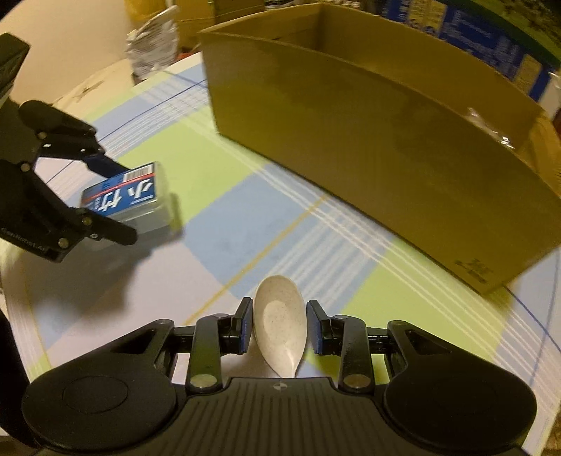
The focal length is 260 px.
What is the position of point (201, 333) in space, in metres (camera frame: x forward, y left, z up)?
(0.082, 0.026, -0.030)

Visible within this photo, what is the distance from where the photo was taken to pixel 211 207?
0.23m

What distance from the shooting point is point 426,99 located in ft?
0.38

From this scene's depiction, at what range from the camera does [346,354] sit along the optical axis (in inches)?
2.81

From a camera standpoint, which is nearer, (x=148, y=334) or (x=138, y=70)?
(x=148, y=334)

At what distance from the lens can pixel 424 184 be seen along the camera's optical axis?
0.16 meters

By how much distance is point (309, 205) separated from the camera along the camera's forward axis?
0.24 m

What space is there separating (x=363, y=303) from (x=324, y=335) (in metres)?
0.10

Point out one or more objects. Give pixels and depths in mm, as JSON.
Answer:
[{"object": "pale speckled spoon", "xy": [279, 323], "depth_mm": 140}]

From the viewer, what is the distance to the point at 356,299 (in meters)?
0.19

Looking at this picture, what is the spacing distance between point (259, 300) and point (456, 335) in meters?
0.17

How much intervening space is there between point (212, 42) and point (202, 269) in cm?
19.8

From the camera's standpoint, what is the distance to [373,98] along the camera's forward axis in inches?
5.41

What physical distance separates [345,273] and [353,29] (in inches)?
12.72

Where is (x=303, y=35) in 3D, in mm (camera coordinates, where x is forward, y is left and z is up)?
(274, -32, 283)

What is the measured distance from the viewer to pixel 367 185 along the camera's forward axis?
20.0cm

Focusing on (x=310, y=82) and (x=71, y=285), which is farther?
(x=71, y=285)

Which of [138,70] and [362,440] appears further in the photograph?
[138,70]
